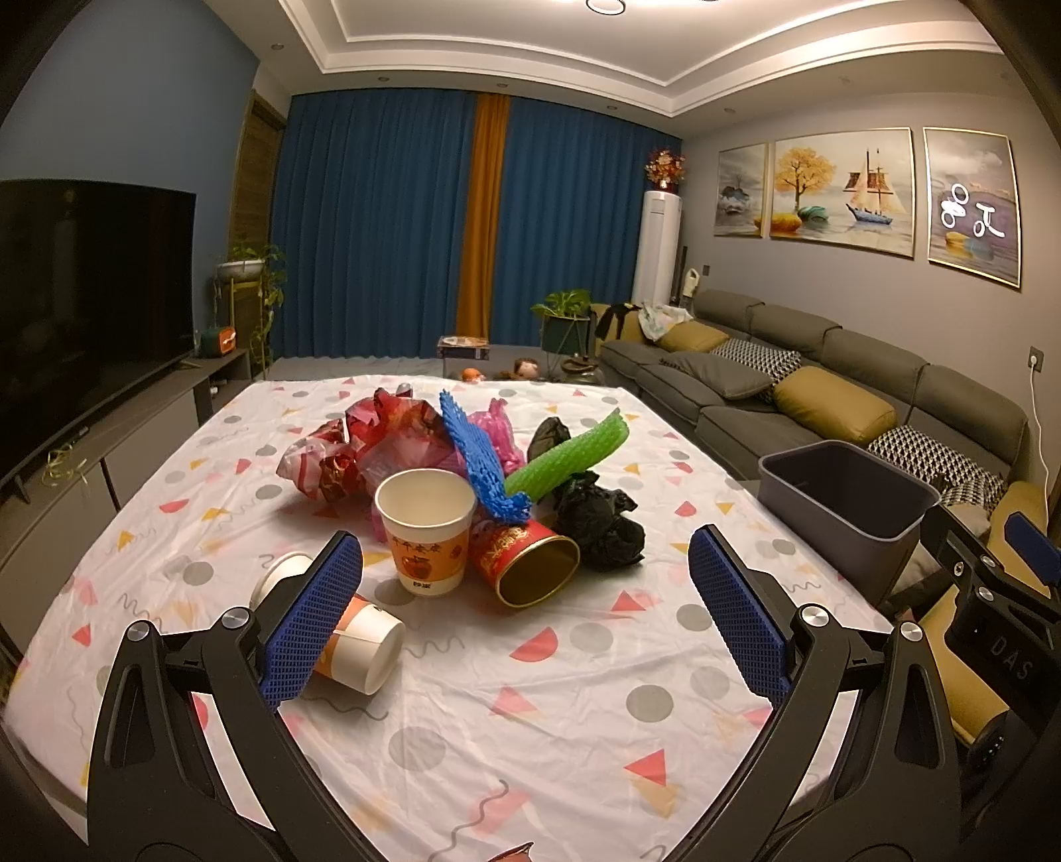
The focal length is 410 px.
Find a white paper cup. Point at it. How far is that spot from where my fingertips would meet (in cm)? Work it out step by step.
Where the fingertips would meet: pixel (525, 528), depth ~ 13.1 cm
White paper cup: pixel (425, 507), depth ~ 30.1 cm
Ahead = object depth - fingertip depth = 30.1 - 13.1 = 17.0 cm
Right of the fingertips ~ -7.7 cm
Down from the fingertips ~ 3.1 cm
Distance = sqrt(ahead**2 + right**2 + down**2) = sqrt(17.0**2 + (-7.7)**2 + 3.1**2) = 18.9 cm
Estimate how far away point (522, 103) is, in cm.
270.8
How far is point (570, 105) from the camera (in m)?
2.744
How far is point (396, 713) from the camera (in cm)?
18.6
